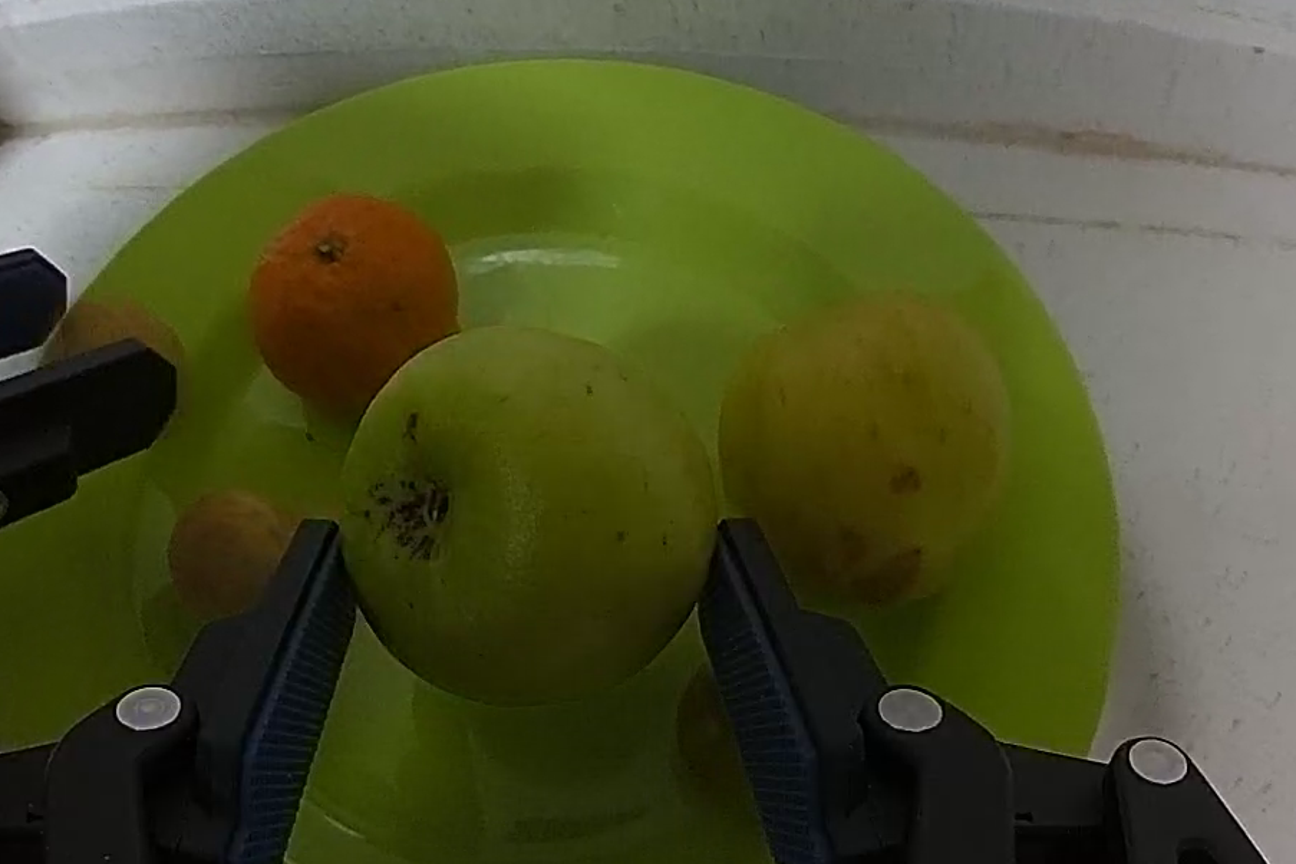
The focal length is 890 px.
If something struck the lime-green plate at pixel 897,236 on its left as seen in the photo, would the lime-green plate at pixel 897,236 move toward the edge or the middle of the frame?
the edge
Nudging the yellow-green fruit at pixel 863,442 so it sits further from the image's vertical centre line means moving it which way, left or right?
right
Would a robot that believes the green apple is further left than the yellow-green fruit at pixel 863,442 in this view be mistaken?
no
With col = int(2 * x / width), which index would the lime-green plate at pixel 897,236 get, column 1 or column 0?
column 1
